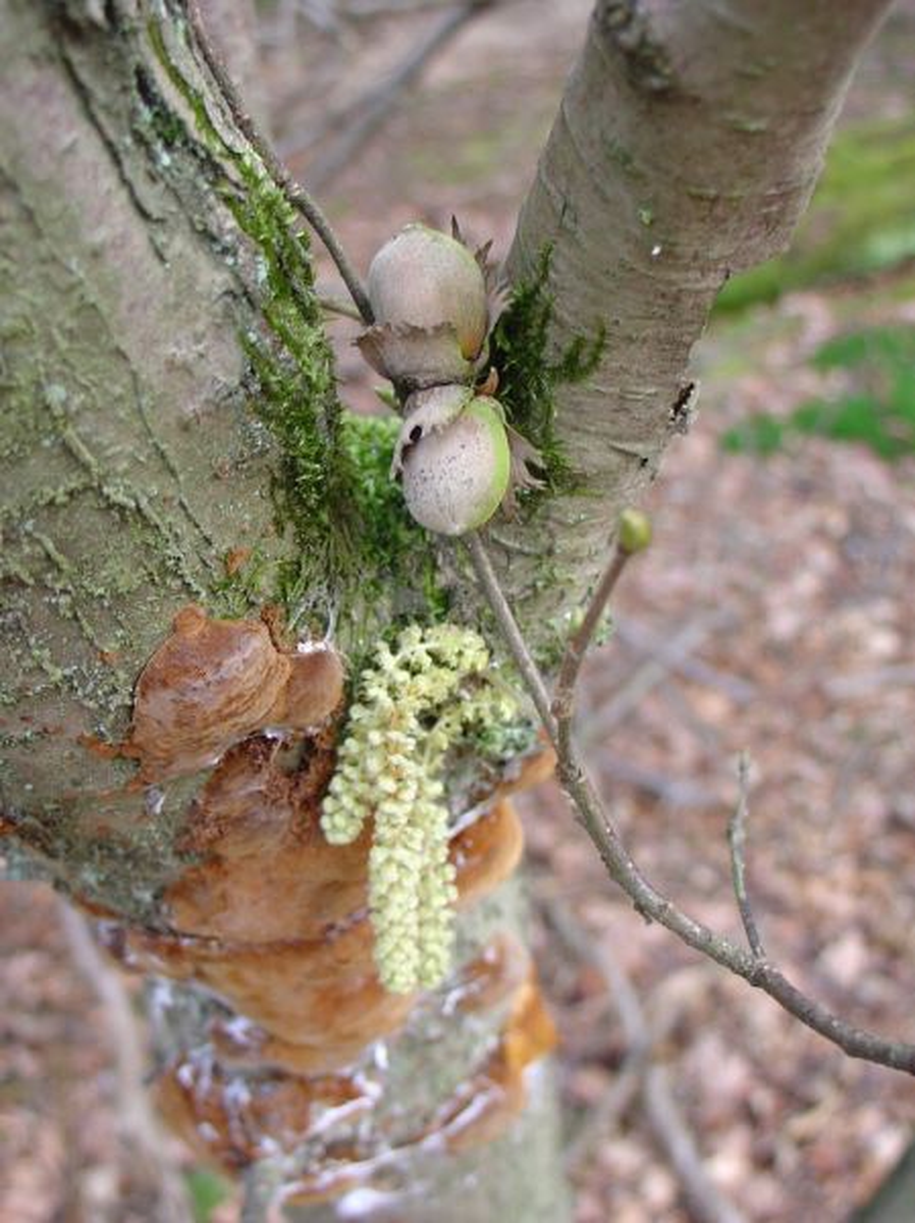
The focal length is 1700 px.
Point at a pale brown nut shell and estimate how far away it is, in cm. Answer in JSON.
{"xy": [431, 286], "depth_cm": 20.2}
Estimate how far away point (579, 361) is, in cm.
20.3
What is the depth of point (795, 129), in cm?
17.6
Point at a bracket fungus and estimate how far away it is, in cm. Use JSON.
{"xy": [225, 692], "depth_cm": 19.8}
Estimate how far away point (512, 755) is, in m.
0.24
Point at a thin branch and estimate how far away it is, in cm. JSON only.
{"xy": [738, 857], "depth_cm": 23.0}
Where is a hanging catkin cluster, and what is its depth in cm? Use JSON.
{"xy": [412, 791], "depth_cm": 21.7}
